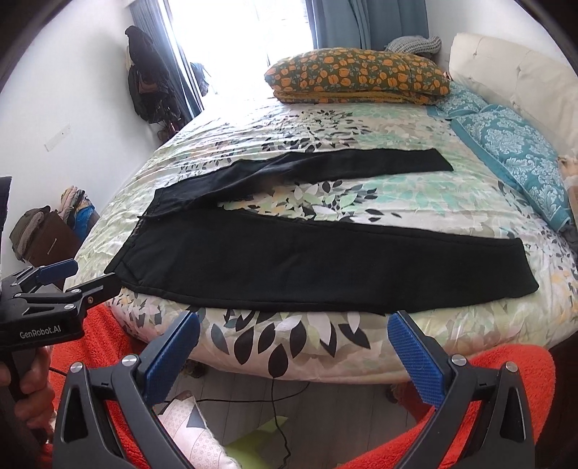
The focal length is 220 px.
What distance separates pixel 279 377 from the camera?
284 millimetres

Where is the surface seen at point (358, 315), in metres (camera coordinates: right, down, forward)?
(0.092, 0.094, 0.291)

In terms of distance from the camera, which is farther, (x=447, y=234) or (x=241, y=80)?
(x=241, y=80)

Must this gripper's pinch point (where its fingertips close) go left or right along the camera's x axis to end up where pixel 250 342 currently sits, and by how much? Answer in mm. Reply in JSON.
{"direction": "left", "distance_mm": 60}

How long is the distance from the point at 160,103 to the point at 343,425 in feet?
9.83

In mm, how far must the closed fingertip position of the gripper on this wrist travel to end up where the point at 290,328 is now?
179

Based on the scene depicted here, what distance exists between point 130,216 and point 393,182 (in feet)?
2.60

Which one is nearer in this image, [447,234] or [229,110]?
[447,234]

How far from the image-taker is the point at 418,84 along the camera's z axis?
0.73m

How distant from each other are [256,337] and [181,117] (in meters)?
2.89

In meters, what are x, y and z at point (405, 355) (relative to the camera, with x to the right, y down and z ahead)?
(0.057, 0.054, 0.092)

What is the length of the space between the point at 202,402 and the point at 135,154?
8.557 ft

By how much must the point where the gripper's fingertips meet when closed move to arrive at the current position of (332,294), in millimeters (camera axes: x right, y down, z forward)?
(56, 30, 182)

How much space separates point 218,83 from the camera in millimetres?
2555

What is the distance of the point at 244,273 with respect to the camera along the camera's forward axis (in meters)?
0.36

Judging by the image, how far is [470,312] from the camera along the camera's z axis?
248 mm

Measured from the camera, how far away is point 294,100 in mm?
1004

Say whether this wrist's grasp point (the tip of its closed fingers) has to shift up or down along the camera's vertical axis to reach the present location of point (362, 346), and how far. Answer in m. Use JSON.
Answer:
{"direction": "down", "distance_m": 0.094}

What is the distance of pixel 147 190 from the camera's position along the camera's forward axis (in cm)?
68.6

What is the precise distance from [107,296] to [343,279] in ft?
0.98

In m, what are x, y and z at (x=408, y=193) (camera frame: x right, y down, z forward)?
(0.266, -0.126, 0.449)

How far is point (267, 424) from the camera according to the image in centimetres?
45.4

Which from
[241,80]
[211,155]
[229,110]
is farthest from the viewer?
[241,80]

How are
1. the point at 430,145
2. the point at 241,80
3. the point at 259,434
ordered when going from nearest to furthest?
the point at 259,434
the point at 430,145
the point at 241,80

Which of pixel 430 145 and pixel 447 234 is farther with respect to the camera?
pixel 430 145

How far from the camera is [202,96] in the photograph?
246.5 centimetres

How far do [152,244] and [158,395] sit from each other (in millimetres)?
470
